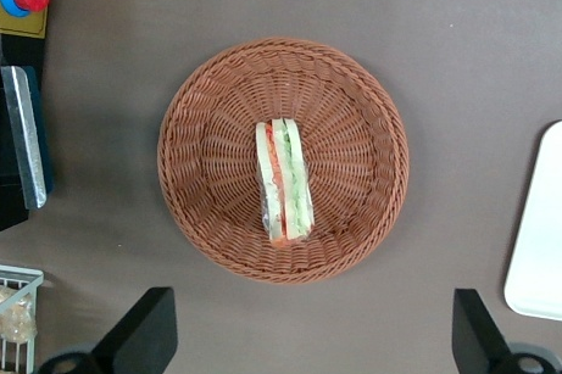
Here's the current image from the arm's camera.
What's the actual width across the whole basket?
=> 29.1 centimeters
camera to the whole basket distance pls
=> 58.7 centimeters
What's the distance to the sandwich from the camera position?
=> 51.6 centimeters
